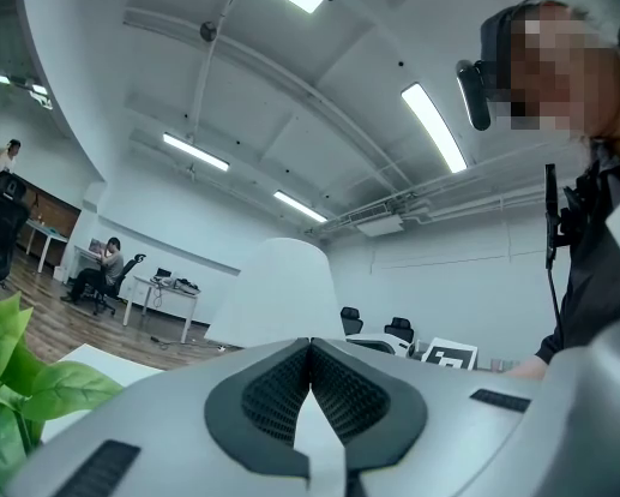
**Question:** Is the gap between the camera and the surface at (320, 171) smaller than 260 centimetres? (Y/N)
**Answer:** N

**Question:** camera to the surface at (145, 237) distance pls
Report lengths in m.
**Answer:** Estimated at 3.035 metres.

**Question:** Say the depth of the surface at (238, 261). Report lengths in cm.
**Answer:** Its depth is about 410.7 centimetres.

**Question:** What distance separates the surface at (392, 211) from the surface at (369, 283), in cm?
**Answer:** About 155.9 centimetres.

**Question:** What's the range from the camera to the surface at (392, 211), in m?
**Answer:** Depth: 3.139 metres.

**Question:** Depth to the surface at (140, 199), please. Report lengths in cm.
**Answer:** Depth: 295.9 centimetres.

